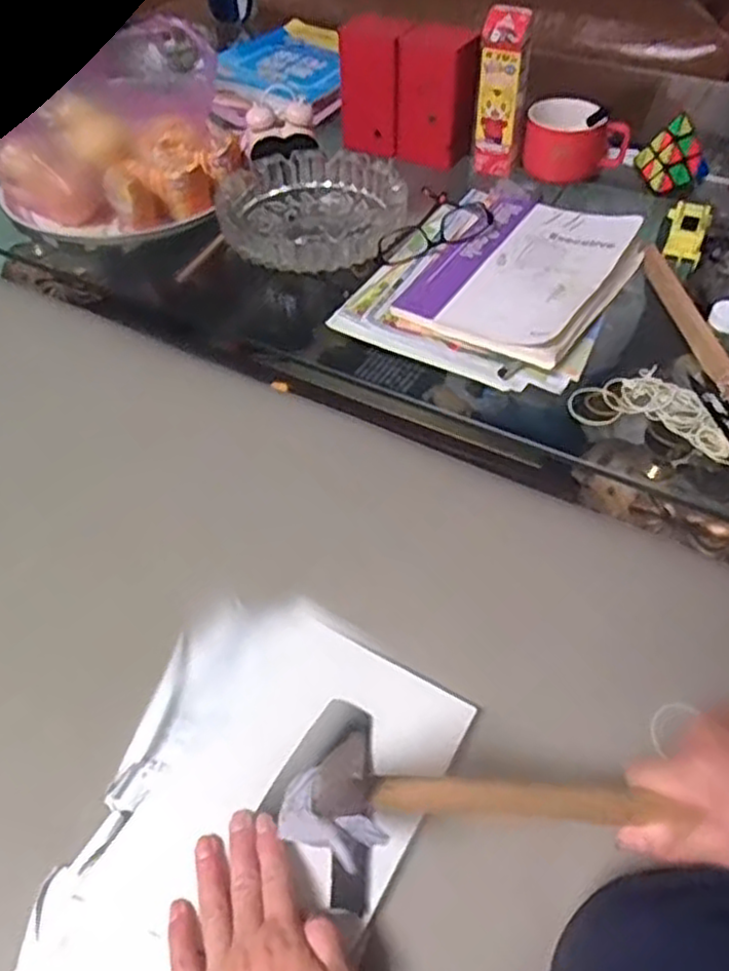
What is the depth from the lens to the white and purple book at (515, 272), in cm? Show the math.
Edge pixels: (391, 309), (641, 217)
Actual size across the line of sight ≈ 27.7 cm
Size in pixels = √((641 − 391)² + (309 − 217)²) = 266 px
Focal length ≈ 730 px
Distance from the camera = focal length × actual size / size in pixels = 730 × 27.7 / 266 = 76.0 cm
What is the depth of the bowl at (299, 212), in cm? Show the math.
Edge pixels: (215, 211), (408, 211)
Actual size across the line of sight ≈ 22.0 cm
Size in pixels = 408 − 215 = 193 px
Distance from the camera = focal length × actual size / size in pixels = 730 × 22.0 / 193 = 83.2 cm
